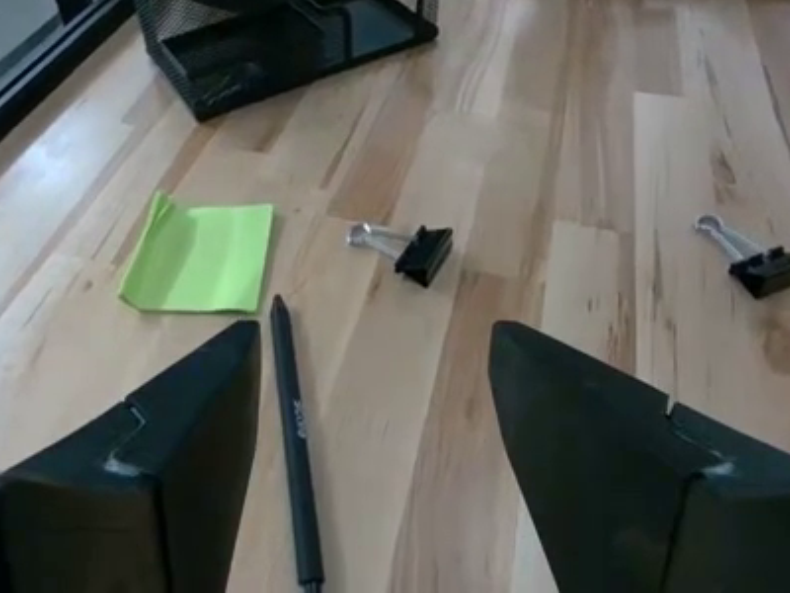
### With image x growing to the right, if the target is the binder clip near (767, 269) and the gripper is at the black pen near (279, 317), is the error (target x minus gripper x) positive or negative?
Positive.

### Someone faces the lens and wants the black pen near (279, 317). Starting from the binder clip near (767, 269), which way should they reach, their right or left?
Right.

